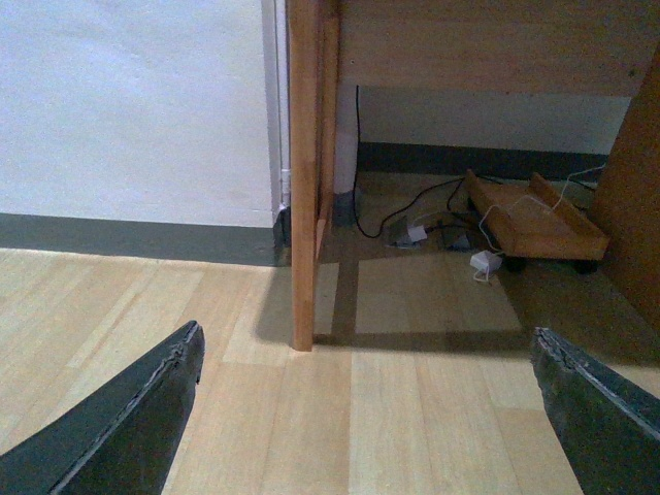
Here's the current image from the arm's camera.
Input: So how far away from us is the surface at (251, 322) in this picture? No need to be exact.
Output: About 86 centimetres
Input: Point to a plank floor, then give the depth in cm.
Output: (392, 414), 67 centimetres
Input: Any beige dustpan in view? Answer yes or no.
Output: No
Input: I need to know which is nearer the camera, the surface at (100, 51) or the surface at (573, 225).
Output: The surface at (100, 51)
